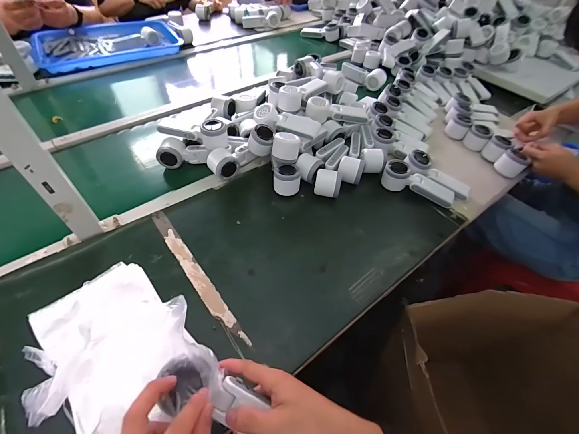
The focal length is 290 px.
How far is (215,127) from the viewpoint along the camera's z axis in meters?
0.646

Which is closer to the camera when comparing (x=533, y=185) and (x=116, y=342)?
(x=116, y=342)

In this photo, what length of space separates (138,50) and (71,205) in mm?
824

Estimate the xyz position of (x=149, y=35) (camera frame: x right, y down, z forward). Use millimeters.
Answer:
(-517, -669, 1069)

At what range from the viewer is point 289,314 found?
0.479 metres

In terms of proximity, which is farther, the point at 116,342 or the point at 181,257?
the point at 181,257

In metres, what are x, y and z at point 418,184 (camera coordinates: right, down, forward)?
(0.289, -0.074, 0.653)

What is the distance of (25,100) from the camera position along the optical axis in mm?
898

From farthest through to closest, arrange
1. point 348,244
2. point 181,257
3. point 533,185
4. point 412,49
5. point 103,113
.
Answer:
point 103,113 > point 412,49 > point 533,185 > point 348,244 > point 181,257

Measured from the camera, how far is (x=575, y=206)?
0.716 metres

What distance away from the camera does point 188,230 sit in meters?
0.572

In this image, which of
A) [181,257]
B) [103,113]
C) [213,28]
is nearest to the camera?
[181,257]

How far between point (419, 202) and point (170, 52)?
1.027 metres

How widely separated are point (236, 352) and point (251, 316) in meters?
0.058

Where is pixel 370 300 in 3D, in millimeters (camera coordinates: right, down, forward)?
(141, 147, 508)

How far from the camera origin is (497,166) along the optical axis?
28.87 inches

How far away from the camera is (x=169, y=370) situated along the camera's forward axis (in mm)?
294

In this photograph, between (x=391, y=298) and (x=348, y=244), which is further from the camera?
(x=391, y=298)

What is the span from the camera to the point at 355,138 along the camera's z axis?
0.738 m

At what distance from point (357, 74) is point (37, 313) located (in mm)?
1052

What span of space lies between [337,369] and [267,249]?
0.309 meters

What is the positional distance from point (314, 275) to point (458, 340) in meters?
0.910

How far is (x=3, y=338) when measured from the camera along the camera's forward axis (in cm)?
42.7
